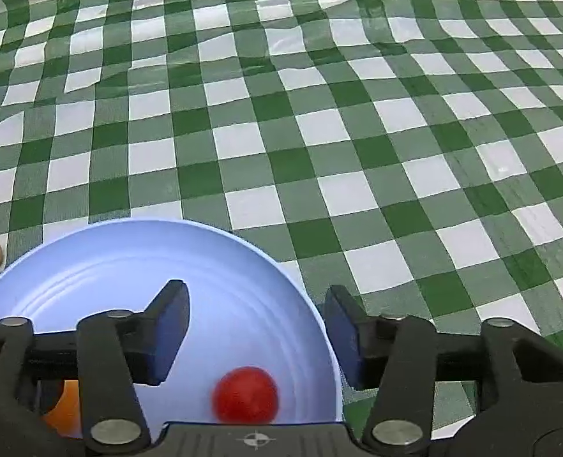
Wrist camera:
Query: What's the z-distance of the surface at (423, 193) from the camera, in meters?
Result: 0.308 meters or so.
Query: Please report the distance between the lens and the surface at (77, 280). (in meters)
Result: Depth: 0.257 meters.
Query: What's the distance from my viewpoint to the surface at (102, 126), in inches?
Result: That's 13.5 inches.
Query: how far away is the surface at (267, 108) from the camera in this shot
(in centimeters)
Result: About 35.2 centimeters from the camera.
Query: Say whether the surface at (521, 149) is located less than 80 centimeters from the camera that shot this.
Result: yes
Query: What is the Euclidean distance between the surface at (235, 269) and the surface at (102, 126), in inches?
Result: It comes to 6.8 inches.
